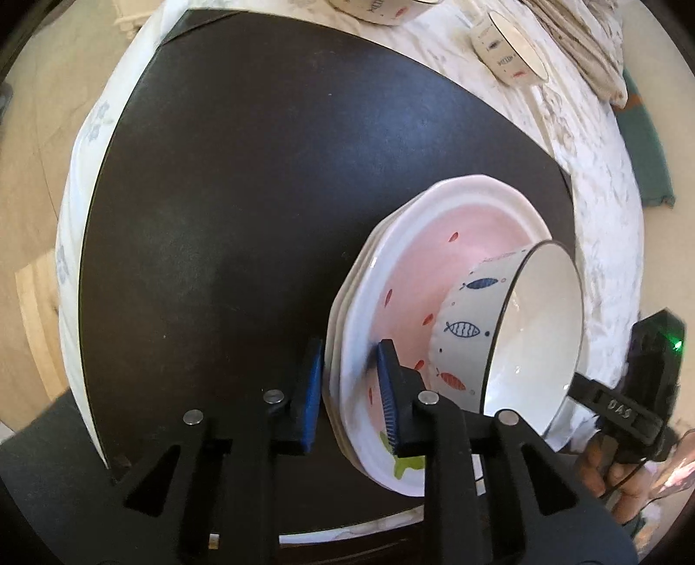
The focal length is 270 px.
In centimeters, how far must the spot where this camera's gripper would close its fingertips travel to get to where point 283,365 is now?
3.8

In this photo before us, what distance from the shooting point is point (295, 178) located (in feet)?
0.45

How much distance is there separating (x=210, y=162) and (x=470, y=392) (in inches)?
6.41

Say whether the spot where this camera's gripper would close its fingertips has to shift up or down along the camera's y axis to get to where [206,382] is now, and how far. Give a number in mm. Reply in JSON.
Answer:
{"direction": "down", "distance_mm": 21}

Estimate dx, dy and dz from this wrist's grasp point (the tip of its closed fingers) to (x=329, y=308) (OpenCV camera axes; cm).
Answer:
(-1.0, -1.9, 1.5)

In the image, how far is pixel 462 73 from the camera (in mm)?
191

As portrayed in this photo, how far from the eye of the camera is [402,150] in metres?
0.16

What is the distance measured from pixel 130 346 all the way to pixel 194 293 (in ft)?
0.17

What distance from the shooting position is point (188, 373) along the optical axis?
0.387ft

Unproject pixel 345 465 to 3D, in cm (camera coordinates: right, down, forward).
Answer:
(-0.3, 12.8, 15.2)

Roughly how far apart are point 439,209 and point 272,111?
110mm

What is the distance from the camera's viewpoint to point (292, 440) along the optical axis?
0.200ft

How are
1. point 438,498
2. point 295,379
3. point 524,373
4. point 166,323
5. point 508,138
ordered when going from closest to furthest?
point 438,498, point 295,379, point 166,323, point 524,373, point 508,138

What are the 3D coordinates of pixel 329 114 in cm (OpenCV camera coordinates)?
(-1.3, -10.1, 14.2)

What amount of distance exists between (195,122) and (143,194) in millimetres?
50

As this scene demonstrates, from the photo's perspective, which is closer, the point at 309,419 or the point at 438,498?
the point at 438,498

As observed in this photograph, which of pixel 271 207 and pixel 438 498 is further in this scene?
pixel 271 207

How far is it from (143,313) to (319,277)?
3.94 inches

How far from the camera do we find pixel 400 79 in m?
0.16

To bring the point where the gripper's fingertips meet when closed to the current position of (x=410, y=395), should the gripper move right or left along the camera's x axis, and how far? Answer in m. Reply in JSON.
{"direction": "right", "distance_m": 0.020}

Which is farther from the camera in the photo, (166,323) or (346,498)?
(346,498)

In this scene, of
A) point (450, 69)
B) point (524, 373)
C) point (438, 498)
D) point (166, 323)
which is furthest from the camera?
point (450, 69)

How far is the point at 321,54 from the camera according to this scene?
138 mm

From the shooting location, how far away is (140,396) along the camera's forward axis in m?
0.11

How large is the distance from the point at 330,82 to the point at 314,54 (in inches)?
1.13

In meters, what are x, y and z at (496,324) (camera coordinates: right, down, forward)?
(0.053, 0.016, 0.085)

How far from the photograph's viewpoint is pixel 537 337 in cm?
13.9
